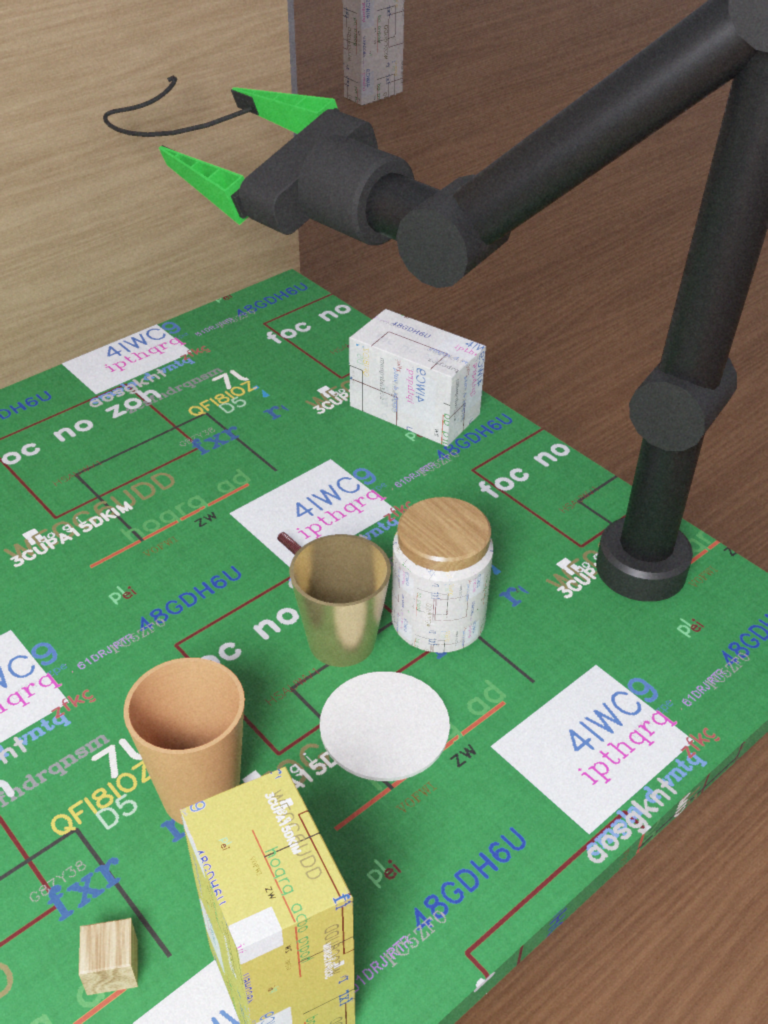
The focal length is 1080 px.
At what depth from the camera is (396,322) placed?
1.080 m

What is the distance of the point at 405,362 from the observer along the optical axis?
1.036 meters

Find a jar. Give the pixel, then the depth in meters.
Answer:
(441, 574), 0.812 meters

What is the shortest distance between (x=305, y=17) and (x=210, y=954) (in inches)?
147.56

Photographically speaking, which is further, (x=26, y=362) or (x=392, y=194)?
(x=26, y=362)

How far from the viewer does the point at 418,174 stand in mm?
2915

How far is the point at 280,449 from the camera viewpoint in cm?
106.4

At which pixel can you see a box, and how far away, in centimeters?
(273,904), 54.3 centimeters

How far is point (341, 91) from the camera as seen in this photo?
10.938 feet

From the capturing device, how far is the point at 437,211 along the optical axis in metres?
0.740

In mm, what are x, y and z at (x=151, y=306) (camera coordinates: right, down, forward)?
(-261, -231, 1209)

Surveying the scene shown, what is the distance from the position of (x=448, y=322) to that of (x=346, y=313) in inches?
45.64

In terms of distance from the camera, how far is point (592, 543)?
0.970 m

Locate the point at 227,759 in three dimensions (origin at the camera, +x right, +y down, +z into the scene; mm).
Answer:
(-103, 163, 710)

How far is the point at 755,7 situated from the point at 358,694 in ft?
1.759

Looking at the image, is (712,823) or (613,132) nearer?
(613,132)

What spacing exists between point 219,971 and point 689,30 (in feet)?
2.106

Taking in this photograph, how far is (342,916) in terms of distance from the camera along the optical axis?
21.88 inches

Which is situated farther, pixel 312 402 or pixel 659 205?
pixel 659 205
